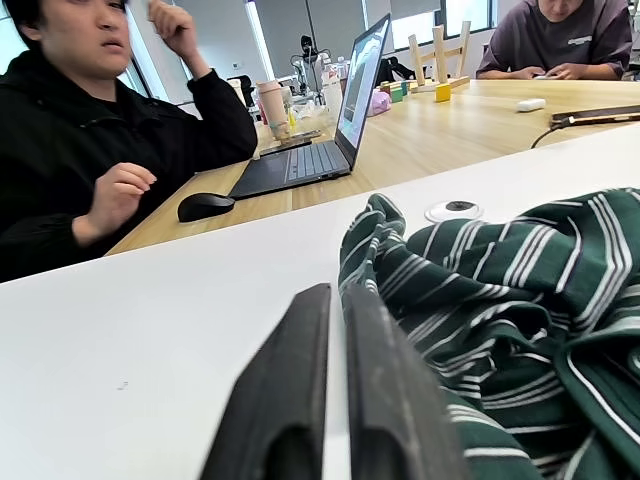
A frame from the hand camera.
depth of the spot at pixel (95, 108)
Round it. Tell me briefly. About 0.61 m from the camera.
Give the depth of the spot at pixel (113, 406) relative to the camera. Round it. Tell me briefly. Maybe 0.19 m.
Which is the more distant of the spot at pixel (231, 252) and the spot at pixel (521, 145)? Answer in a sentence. The spot at pixel (521, 145) is farther.
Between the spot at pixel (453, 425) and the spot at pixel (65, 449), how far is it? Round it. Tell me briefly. Somewhere around 0.22 m.
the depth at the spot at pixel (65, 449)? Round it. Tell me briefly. 0.17 m or so.
